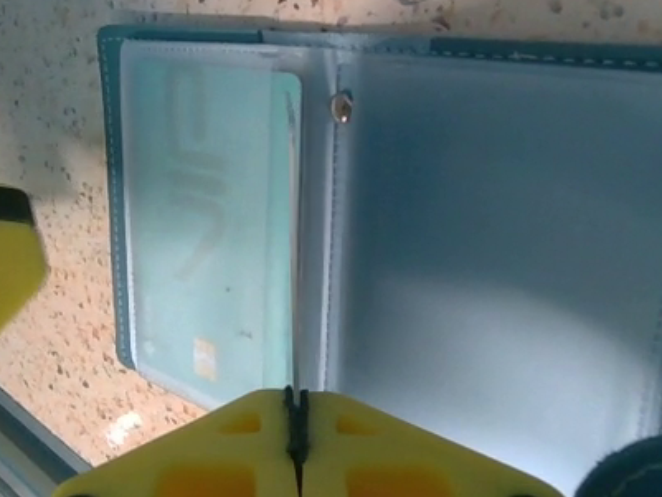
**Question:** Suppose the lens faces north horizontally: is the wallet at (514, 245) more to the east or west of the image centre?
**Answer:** East.

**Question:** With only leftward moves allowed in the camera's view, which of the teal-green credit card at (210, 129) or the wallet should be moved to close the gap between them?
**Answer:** The wallet.

